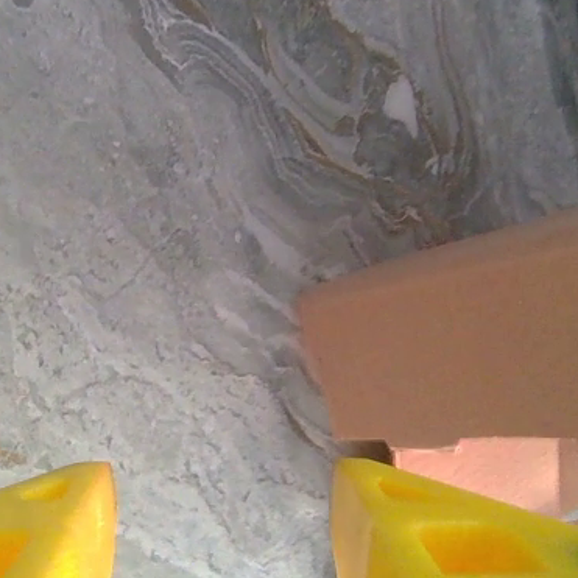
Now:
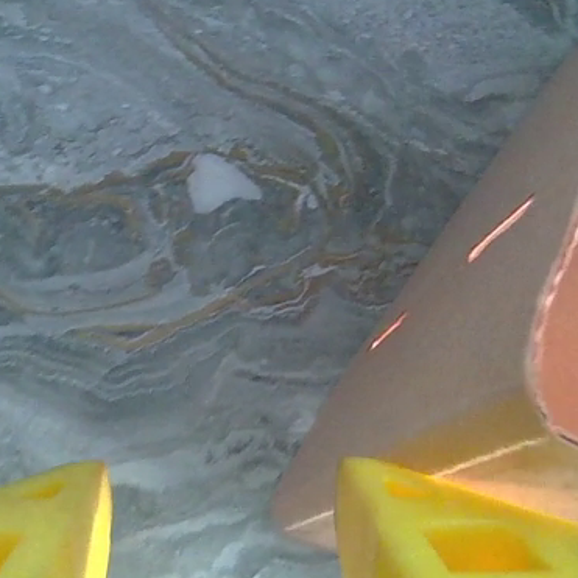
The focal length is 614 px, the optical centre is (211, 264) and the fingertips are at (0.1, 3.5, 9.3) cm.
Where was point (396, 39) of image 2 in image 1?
[522, 118]
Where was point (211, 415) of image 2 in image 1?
[318, 243]
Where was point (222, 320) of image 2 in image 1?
[357, 190]
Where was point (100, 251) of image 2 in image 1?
[326, 76]
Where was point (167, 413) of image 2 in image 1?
[300, 218]
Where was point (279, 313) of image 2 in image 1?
[383, 219]
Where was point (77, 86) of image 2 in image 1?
out of view
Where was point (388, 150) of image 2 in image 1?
[483, 181]
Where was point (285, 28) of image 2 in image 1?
[482, 48]
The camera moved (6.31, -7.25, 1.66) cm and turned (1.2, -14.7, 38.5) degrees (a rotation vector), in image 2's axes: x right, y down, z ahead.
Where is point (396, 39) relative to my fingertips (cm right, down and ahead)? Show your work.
Match in image 1: (522, 118)
Lens distortion: small
Corrected for the turn = (522, 118) rotated by (-1.2, 14.7, -38.5) degrees = (545, -130)
Parallax in y = -130 − 39 = -169 px
Pixels from centre = -130 − 264 = -394 px
Depth = (focal length × move down − pixels from centre × move ahead) ÷ parallax = (614 × (-7.25) − (-394) × 1.66) ÷ (-169) = (-4451.5 − (-654.04)) ÷ (-169) = -3797.46 ÷ (-169) = 22.5 cm
Right of the camera = (x − centre x) × depth ÷ focal length = (396 − 211) × 22.5 ÷ 614 = 6.8 cm
Down from the camera = (y − centre y) × depth ÷ focal length = (39 − 264) × 22.5 ÷ 614 = -8.2 cm
Offset = (right, down, depth) − fingertips = (6.8, -8.2, 22.5) − (0.1, 3.5, 9.3) = (6.7, -11.7, 13.2) cm
Between the fingers? no
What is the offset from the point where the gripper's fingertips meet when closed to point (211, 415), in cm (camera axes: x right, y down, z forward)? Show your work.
Match in image 1: (318, 243)
Lens distortion: small
Corrected for the turn = (318, 243) rotated by (-1.2, 14.7, -38.5) degrees = (443, 134)
Parallax in y = 134 − 415 = -281 px
Pixels from centre = 134 − 264 = -130 px
Depth = (focal length × move down − pixels from centre × move ahead) ÷ parallax = (614 × (-7.25) − (-130) × 1.66) ÷ (-281) = (-4451.5 − (-215.8)) ÷ (-281) = -4235.7 ÷ (-281) = 15.1 cm
Right of the camera = (x − centre x) × depth ÷ focal length = (211 − 211) × 15.1 ÷ 614 = 0.0 cm
Down from the camera = (y − centre y) × depth ÷ focal length = (415 − 264) × 15.1 ÷ 614 = 3.7 cm
Offset = (right, down, depth) − fingertips = (0.0, 3.7, 15.1) − (0.1, 3.5, 9.3) = (-0.1, 0.2, 5.8) cm
Between the fingers? no
